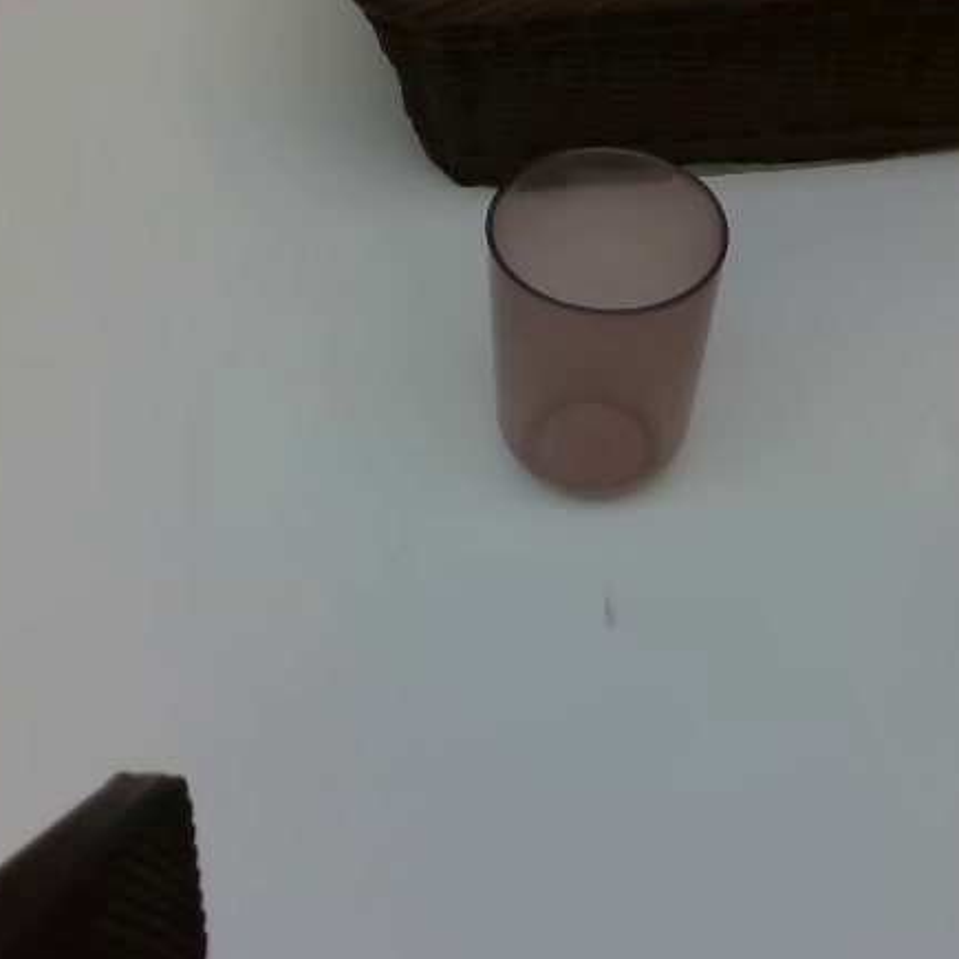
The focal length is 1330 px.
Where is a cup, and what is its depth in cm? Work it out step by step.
Pixel: (607, 241)
Edges: (608, 148), (608, 492)
Span in the image = 492 - 148 = 344 px
Real span ≈ 10.6 cm
Distance = focal length * real span / span in the image = 1330 * 10.6 / 344 = 41.0 cm
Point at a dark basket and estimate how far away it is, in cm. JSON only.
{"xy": [682, 54], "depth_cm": 47.4}
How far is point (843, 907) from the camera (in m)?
0.356
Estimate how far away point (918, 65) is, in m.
0.494
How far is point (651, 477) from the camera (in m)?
0.439
